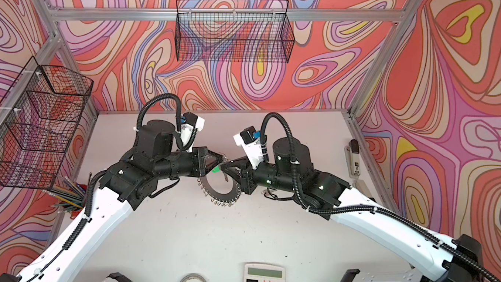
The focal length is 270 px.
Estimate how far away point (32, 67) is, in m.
0.822
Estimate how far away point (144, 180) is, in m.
0.497
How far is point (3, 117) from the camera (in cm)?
69.3
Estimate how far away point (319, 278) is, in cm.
79.8
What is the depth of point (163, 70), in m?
1.114
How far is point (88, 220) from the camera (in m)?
0.440
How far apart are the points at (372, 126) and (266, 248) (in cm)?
70.8
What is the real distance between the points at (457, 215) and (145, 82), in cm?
114.5
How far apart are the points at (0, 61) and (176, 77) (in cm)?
59.4
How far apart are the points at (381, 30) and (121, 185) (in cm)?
104.7
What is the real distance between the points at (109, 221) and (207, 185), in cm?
33.9
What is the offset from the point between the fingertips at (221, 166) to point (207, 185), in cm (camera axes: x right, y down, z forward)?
-4.0, 5.8, 5.3
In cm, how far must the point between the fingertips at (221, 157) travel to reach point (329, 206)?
27.3
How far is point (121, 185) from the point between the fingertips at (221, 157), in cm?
27.3
